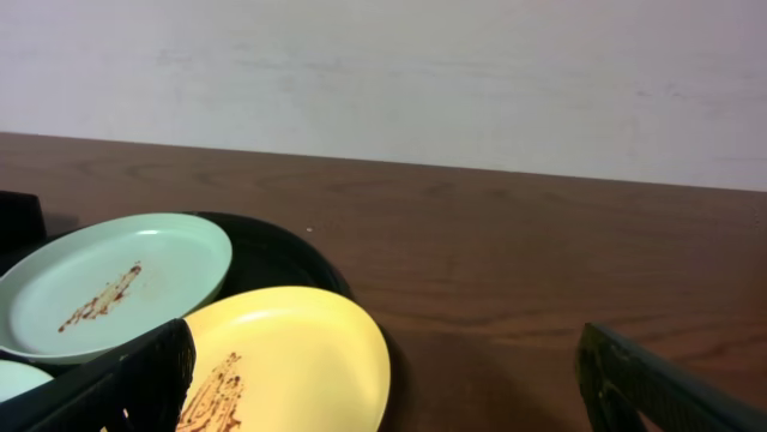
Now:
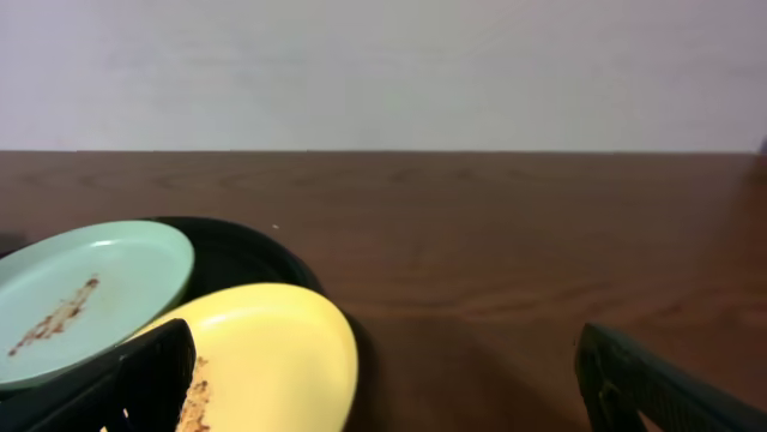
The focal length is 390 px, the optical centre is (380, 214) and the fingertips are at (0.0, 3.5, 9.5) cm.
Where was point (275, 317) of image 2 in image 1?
[306, 320]
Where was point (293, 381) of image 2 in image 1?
[321, 385]
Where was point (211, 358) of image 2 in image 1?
[244, 354]
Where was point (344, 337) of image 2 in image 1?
[375, 347]
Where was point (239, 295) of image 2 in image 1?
[271, 296]
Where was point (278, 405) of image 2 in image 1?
[306, 408]
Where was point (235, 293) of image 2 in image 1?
[268, 294]
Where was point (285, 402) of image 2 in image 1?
[314, 406]
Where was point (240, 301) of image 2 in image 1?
[272, 302]
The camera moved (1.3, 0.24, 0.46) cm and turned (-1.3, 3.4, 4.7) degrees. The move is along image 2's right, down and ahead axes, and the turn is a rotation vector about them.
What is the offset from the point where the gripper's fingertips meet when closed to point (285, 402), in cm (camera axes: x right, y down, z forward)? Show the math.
In image 1: (314, 406)
Lens distortion: small
With the camera's turn undone = (314, 406) rotated by (1.3, -3.4, -4.7) degrees = (307, 403)
Parallax in x = 307 - 285 = 22 px
Pixels from centre = 307 - 380 = -73 px
Depth = (focal length * move right - pixels from centre * move ahead) / parallax = (390 * 1.3 - (-73) * 0.46) / 22 = (507 - (-33.58)) / 22 = 540.58 / 22 = 24.6 cm
Right of the camera = (x - centre x) * depth / focal length = (285 - 380) * 24.6 / 390 = -6.0 cm
Down from the camera = (y - centre y) * depth / focal length = (402 - 214) * 24.6 / 390 = 11.9 cm
Offset = (right, down, depth) - fingertips = (-6.0, 11.9, 24.6) - (0.0, 3.5, 9.5) = (-6.0, 8.4, 15.1) cm
Between the fingers? no
